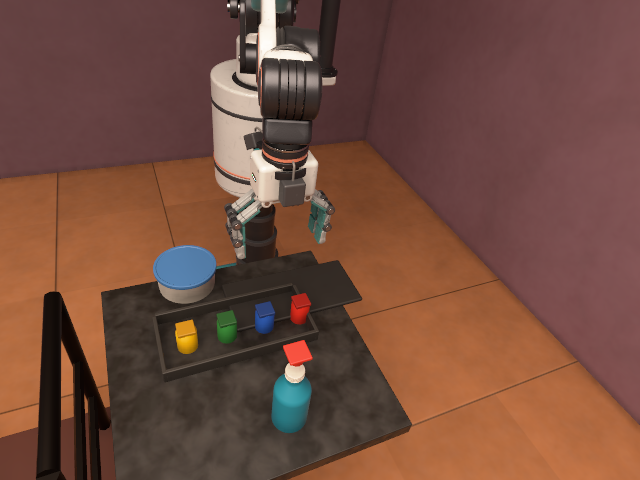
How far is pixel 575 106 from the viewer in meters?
1.850

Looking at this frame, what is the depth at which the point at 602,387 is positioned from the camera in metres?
1.961

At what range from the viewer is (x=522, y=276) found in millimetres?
2274

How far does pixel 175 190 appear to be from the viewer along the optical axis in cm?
272.0

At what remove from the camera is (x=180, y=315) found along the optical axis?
0.931 metres

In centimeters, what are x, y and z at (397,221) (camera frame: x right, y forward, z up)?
(47.7, 273.2, 11.4)

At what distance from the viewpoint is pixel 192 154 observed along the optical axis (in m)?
3.001

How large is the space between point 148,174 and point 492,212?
2.079 metres

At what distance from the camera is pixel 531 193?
83.92 inches

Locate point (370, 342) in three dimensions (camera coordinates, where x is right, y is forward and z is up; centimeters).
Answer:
(22.8, 200.7, -46.3)

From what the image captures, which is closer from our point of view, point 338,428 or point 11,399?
point 338,428

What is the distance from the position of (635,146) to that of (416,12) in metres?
1.557

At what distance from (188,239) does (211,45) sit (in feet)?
3.809

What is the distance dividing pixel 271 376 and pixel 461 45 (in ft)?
7.154

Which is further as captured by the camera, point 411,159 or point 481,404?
point 411,159

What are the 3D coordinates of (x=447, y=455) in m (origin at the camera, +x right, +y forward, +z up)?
(0.474, 1.650, -0.801)

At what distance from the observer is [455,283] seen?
7.763 feet

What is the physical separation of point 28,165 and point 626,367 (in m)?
3.250

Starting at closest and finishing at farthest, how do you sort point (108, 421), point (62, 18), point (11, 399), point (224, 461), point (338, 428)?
point (224, 461) < point (338, 428) < point (108, 421) < point (11, 399) < point (62, 18)

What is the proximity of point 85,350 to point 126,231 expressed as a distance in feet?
2.506

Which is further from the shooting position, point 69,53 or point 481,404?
point 69,53

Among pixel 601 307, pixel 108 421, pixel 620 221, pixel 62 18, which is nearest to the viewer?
pixel 108 421

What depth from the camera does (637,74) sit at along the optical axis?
161.0 cm
